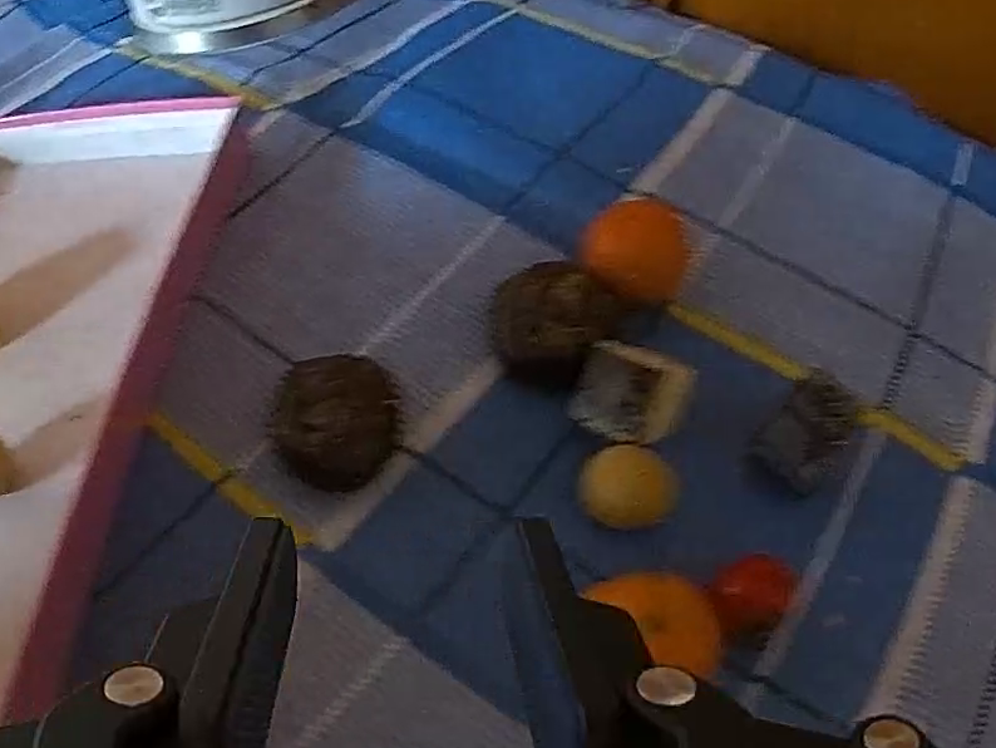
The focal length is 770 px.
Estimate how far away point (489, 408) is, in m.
0.261
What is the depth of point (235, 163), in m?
0.333
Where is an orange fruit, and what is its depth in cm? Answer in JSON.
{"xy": [634, 246], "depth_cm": 26.5}
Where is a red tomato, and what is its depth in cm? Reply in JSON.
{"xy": [752, 593], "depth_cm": 19.0}
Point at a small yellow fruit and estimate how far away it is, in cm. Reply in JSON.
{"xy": [626, 485], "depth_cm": 21.8}
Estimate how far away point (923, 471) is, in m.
0.225
